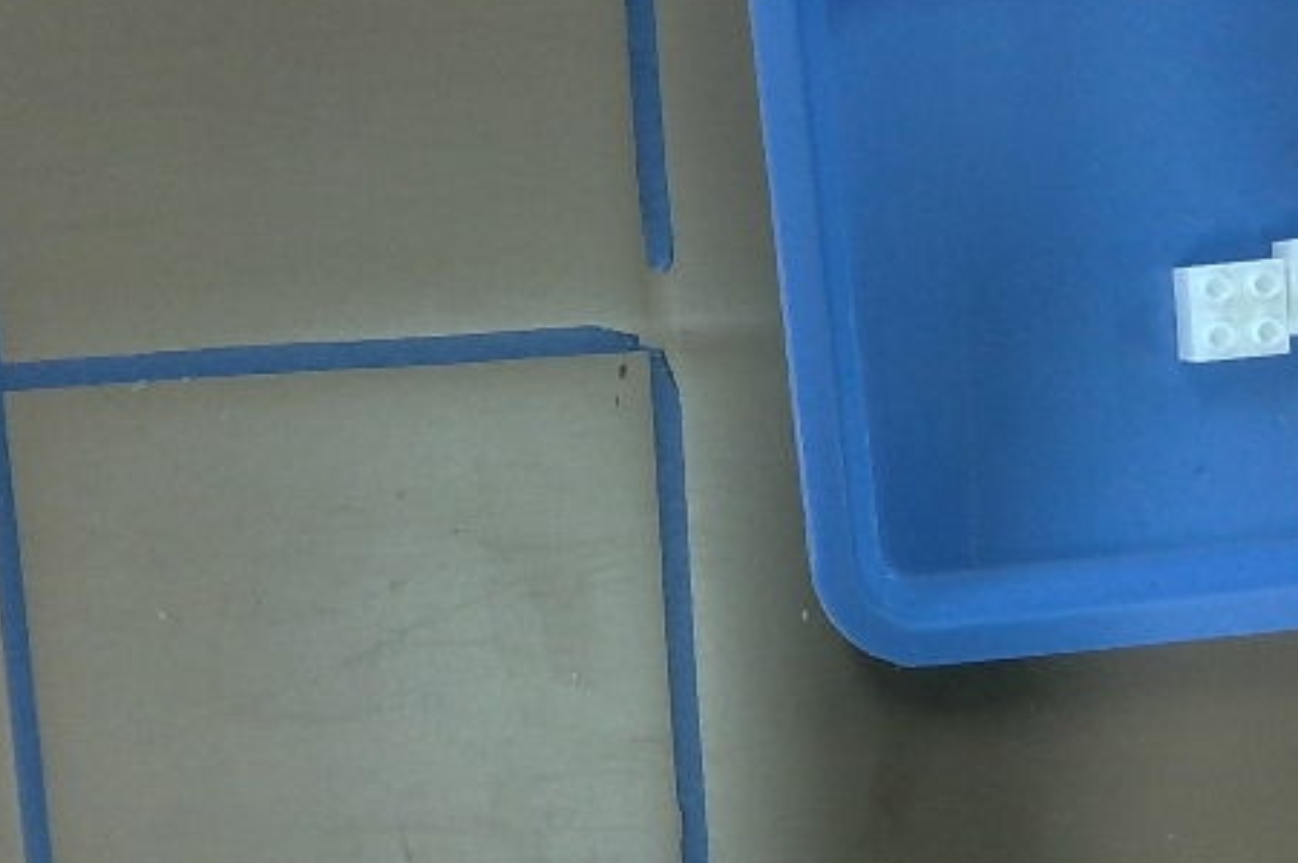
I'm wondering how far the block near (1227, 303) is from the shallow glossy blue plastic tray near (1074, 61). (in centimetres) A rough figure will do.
10 cm

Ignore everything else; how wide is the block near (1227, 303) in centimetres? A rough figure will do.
3 cm

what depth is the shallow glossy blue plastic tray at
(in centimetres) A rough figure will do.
46 cm

